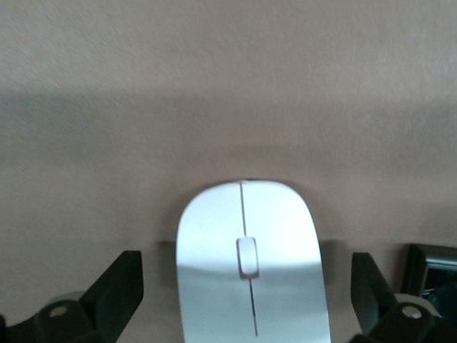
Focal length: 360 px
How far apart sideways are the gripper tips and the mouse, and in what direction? 0.4 centimetres to the right
